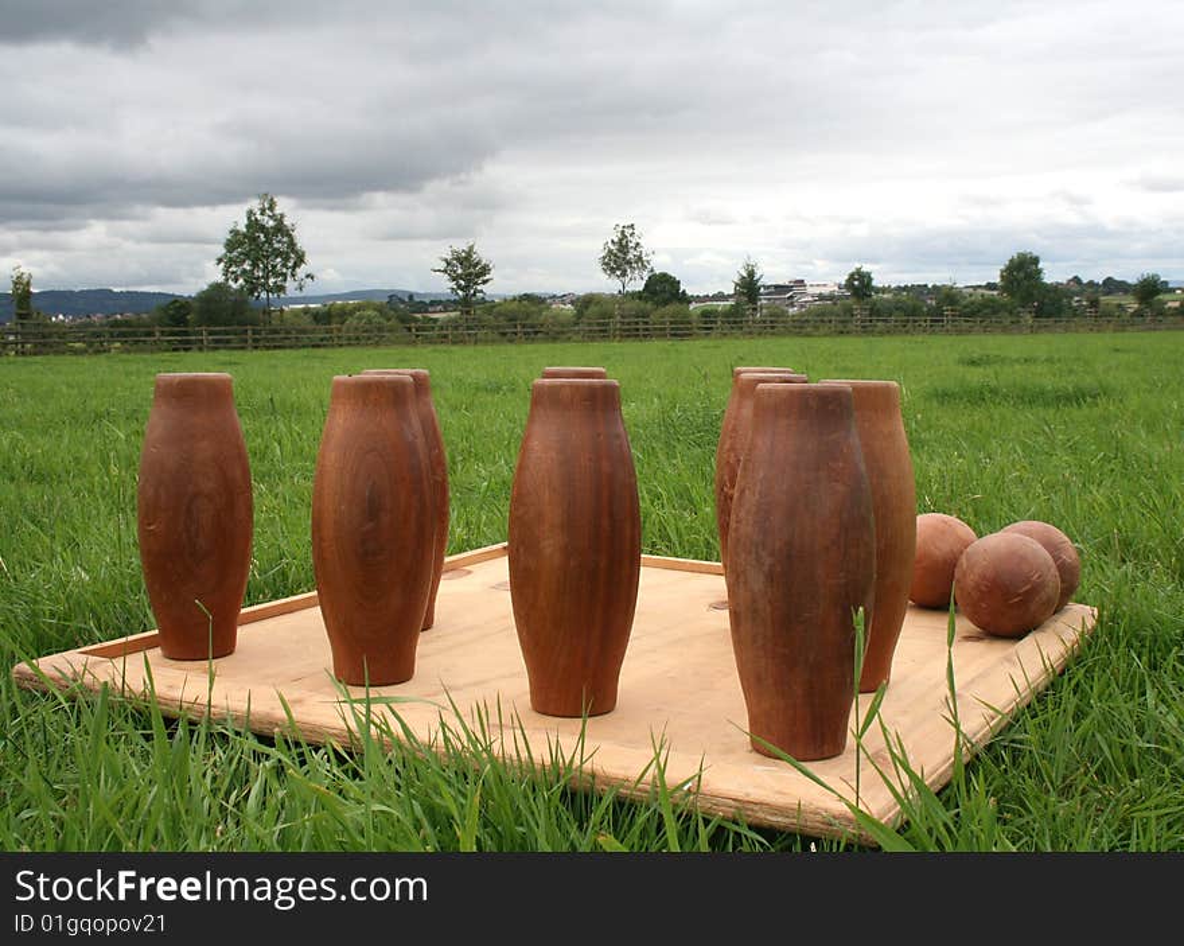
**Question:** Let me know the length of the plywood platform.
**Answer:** 88 centimeters

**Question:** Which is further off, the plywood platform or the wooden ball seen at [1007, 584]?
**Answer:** the wooden ball

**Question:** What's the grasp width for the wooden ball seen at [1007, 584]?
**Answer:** 10 centimeters

